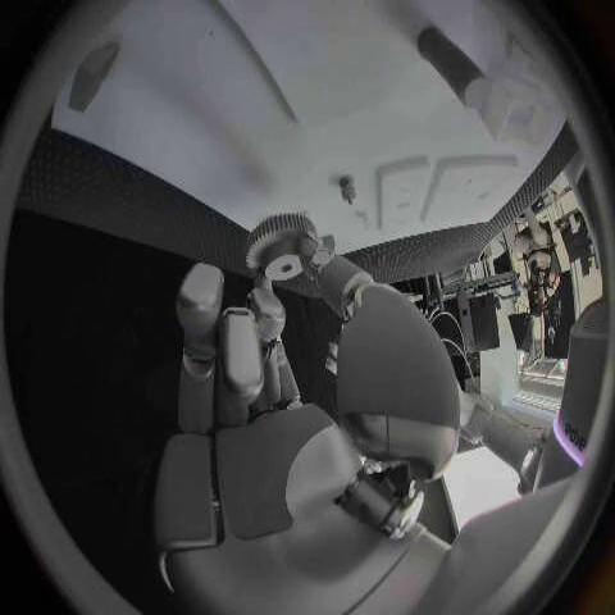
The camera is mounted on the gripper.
> Which one is closer to the lens, the point at (260, 197) or the point at (354, 151), in this image?
[A] the point at (260, 197) [B] the point at (354, 151)
[B] the point at (354, 151)
> the camera and the point at (188, 160) more than 5 centimetres apart?
[A] Yes [B] No
[A] Yes
> Determine whether the point at (196, 210) is positioned at a distance of less than 30 centimetres from the camera.
[A] No [B] Yes
[B] Yes
